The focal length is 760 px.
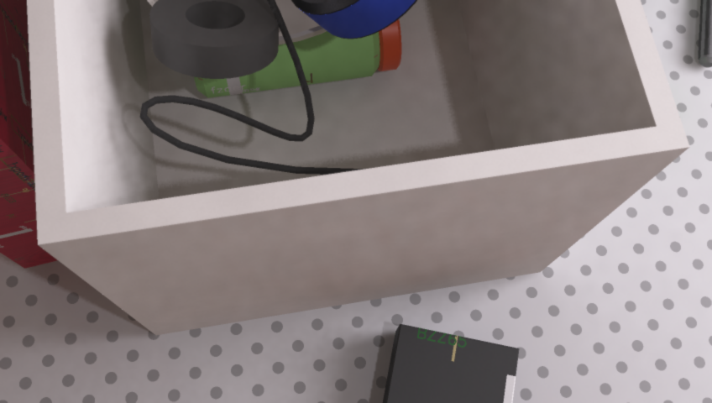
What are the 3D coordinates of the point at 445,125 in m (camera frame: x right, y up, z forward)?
(0.064, 0.055, 0.547)

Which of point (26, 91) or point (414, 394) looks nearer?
point (26, 91)

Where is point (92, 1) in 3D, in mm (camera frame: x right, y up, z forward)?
(-138, 105, 397)

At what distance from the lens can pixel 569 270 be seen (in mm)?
520

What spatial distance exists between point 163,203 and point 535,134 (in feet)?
0.816

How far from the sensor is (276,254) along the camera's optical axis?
0.357m

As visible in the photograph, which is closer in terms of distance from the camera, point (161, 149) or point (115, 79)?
point (115, 79)

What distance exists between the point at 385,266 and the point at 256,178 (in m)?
0.147

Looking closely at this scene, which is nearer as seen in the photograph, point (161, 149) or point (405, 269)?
point (405, 269)

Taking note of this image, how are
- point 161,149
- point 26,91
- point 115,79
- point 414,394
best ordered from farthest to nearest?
point 161,149 → point 414,394 → point 115,79 → point 26,91

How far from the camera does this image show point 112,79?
16.43 inches

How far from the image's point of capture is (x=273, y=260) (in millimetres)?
366

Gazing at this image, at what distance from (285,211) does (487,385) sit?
0.735 ft

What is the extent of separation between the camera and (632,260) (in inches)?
20.64

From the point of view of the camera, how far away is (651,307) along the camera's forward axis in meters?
0.514

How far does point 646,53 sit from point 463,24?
0.866 ft

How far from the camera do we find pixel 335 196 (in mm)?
296

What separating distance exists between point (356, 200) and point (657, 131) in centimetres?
12.8

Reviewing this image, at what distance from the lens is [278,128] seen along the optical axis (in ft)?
1.772

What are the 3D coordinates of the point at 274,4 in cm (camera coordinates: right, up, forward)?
(-4.4, 10.7, 41.1)

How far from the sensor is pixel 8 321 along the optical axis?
19.31 inches

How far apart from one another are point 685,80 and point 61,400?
49.4cm

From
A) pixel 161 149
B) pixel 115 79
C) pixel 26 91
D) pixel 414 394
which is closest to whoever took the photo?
pixel 26 91
